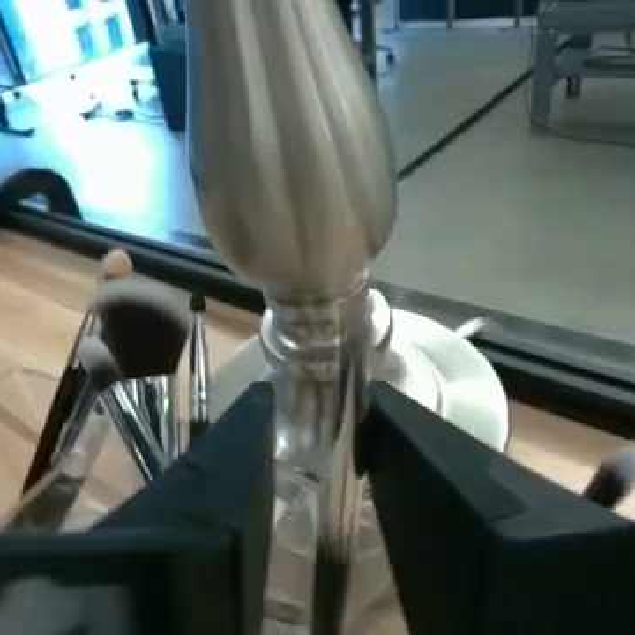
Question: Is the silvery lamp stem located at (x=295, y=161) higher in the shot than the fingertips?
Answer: Yes.

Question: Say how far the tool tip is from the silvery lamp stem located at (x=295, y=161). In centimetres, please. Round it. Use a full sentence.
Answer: Measured at the fingertips, my distance to the silvery lamp stem located at (x=295, y=161) is 7 centimetres.

